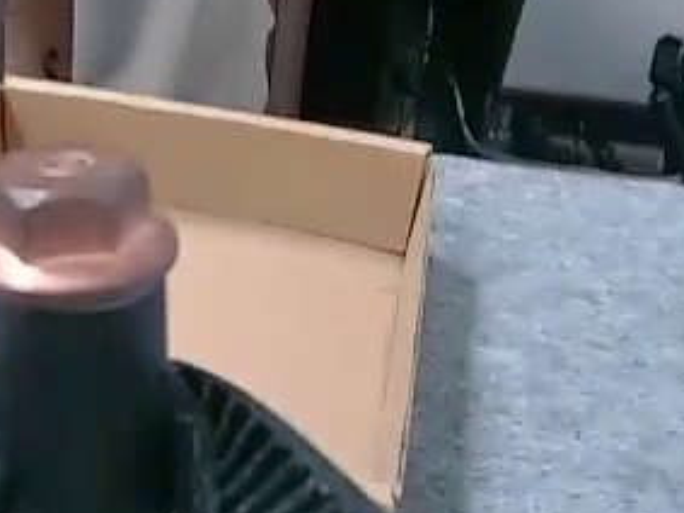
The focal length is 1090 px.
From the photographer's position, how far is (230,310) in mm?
347

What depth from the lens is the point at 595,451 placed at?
31.7cm

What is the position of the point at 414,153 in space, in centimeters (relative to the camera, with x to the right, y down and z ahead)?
(2.3, -3.3, 35.9)

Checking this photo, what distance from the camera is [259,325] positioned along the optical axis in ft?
1.123

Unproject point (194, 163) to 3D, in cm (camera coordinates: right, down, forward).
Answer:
(-5.0, -3.2, 37.3)

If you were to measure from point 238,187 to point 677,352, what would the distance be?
0.144 meters

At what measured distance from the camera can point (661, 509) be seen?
0.998 feet

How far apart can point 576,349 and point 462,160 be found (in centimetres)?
9.7

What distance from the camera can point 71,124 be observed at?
0.373m

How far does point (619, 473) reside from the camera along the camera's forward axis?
31.1cm

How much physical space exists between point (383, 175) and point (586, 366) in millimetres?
87

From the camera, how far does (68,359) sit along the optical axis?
0.357ft

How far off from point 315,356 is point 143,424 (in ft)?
0.714

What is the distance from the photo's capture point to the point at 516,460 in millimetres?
312

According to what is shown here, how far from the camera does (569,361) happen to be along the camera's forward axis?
342 mm

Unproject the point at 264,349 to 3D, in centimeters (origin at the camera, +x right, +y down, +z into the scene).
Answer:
(-2.3, 2.8, 33.5)
